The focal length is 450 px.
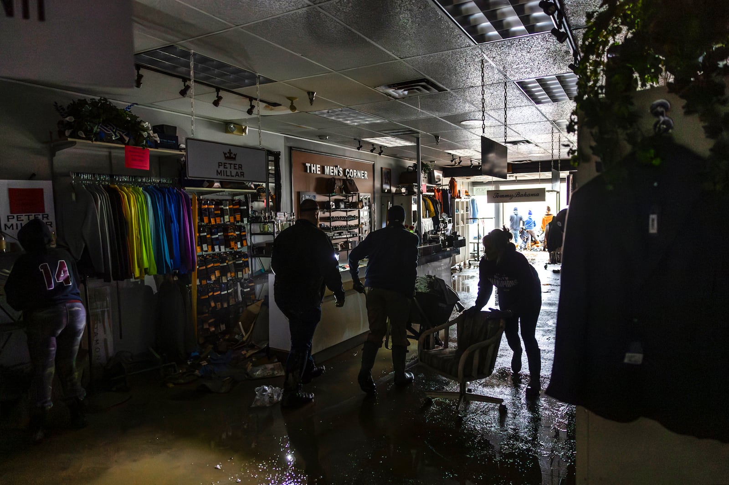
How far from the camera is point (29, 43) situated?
110cm

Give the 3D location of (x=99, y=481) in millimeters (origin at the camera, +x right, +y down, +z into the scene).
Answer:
(-1733, 1566, 2941)

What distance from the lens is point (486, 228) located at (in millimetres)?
20328

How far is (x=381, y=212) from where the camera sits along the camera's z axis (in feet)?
36.3

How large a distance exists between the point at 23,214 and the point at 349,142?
19.1 ft

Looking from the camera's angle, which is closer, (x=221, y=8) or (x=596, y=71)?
(x=596, y=71)

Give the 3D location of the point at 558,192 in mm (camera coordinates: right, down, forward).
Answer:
(4381, -1125, 10141)

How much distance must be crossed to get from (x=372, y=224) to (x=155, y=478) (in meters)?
8.03

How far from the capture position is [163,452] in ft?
10.9

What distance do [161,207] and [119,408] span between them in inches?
82.3

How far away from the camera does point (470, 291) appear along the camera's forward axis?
9523 millimetres

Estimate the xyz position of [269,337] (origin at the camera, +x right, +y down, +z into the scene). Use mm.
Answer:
(-1209, 1209, 5695)

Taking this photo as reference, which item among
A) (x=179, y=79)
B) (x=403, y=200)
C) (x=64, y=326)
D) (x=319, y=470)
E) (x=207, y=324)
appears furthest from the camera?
(x=403, y=200)

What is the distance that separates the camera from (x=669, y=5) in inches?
58.2

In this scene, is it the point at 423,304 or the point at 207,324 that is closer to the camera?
the point at 423,304

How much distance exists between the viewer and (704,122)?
4.92 ft

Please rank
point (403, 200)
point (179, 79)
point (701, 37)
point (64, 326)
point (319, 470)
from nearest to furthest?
point (701, 37)
point (319, 470)
point (64, 326)
point (179, 79)
point (403, 200)

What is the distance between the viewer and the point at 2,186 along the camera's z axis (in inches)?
167

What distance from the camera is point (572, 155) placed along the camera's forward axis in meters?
1.60

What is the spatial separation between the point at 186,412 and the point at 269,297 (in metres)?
1.68

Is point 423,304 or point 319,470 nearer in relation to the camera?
point 319,470

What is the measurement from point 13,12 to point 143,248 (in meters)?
4.03

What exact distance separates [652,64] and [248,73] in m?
3.78
